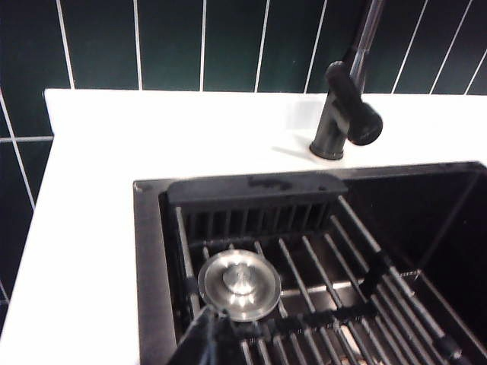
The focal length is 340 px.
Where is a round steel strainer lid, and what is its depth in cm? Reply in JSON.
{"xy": [239, 283], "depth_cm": 34.7}
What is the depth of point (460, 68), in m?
0.57
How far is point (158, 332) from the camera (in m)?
0.24
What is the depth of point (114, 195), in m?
0.35
